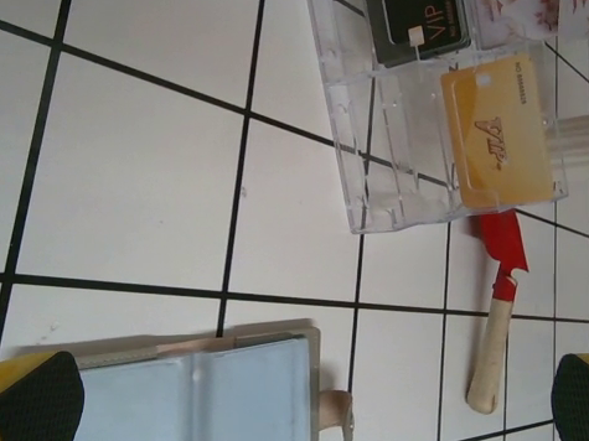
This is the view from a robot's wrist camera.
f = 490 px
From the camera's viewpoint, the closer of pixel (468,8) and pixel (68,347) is pixel (68,347).
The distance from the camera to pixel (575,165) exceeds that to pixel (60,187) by 23 cm.
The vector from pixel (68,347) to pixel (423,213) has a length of 25 cm.
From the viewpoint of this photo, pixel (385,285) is 34 cm away.
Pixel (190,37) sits 25 cm from the camera.
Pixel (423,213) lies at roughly 36 cm from the camera.
